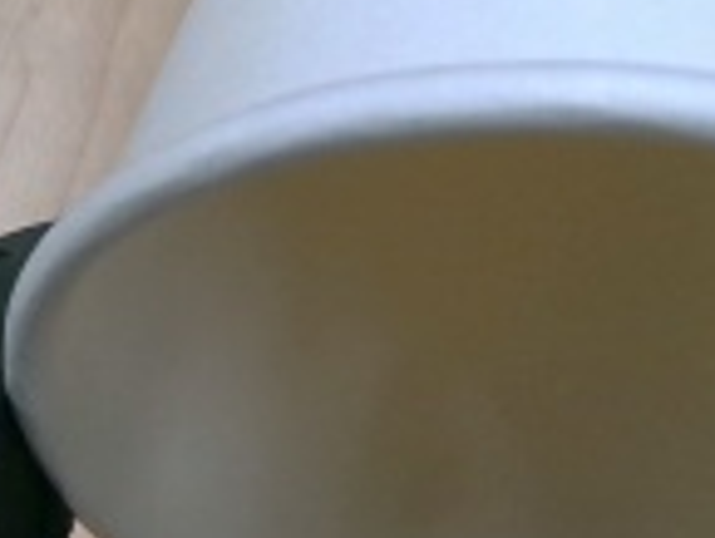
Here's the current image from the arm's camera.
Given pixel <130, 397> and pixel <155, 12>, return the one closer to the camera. pixel <130, 397>
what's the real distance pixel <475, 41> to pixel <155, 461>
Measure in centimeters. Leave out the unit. 4.1
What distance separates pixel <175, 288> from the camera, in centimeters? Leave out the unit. 6.6
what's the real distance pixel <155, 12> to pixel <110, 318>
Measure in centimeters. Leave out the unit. 18.1
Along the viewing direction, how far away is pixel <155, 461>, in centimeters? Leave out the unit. 7.9
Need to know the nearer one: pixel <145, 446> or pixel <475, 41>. pixel <475, 41>
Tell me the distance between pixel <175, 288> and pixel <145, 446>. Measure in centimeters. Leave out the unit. 1.7
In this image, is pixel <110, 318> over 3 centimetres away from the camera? yep
